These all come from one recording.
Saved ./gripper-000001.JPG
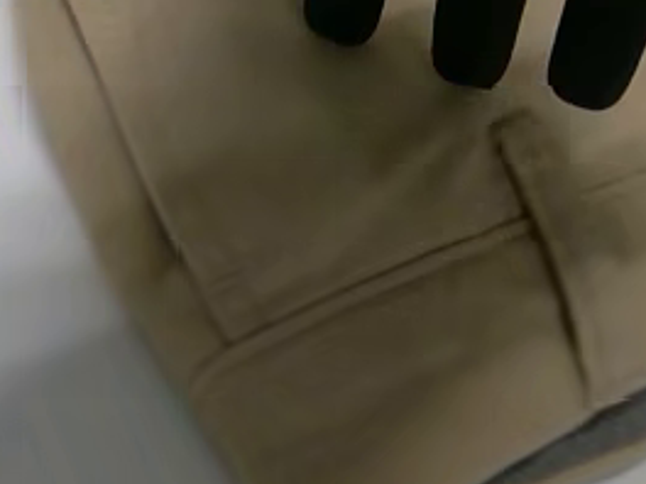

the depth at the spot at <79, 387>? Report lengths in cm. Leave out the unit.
17.4
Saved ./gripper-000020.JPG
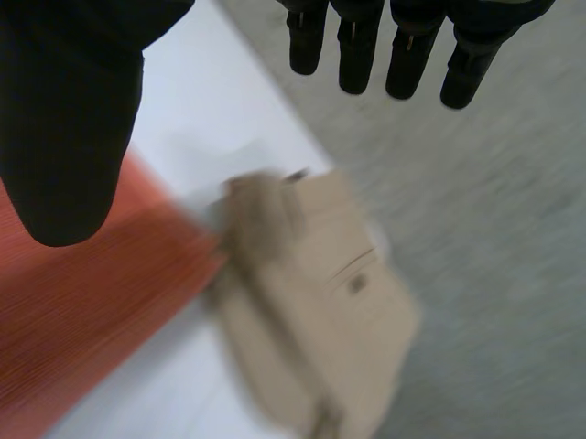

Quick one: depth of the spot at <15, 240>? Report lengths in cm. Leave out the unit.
20.1
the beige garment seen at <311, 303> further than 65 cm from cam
no
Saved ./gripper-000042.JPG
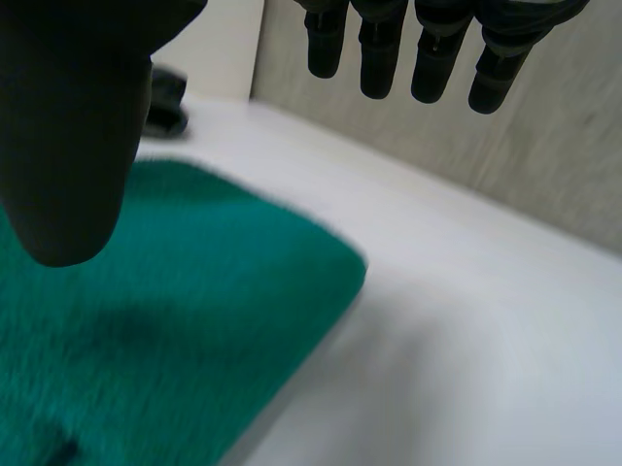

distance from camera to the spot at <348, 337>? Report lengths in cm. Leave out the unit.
22.6
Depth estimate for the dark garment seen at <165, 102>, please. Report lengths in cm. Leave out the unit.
46.6
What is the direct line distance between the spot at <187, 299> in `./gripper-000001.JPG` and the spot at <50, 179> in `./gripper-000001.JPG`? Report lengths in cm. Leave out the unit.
3.7
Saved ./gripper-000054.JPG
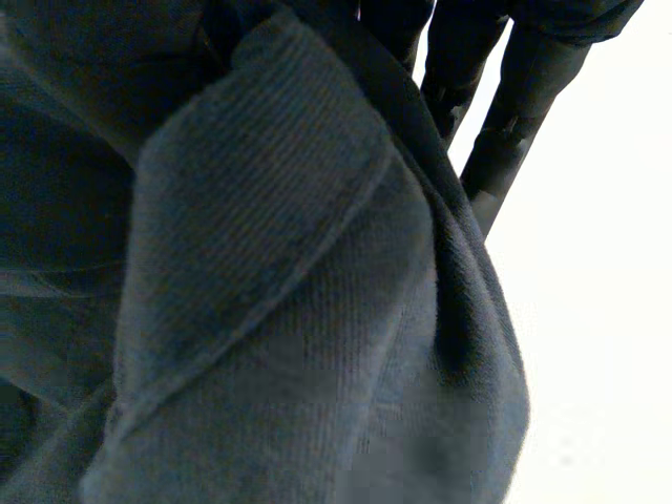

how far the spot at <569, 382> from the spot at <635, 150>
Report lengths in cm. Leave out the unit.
33.3
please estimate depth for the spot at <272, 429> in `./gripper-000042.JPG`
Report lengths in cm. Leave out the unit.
16.4
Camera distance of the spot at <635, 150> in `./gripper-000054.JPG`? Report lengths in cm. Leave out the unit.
56.7
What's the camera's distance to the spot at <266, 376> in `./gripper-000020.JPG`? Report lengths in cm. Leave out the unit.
26.5
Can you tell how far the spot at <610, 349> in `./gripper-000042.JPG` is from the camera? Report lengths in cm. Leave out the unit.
28.2
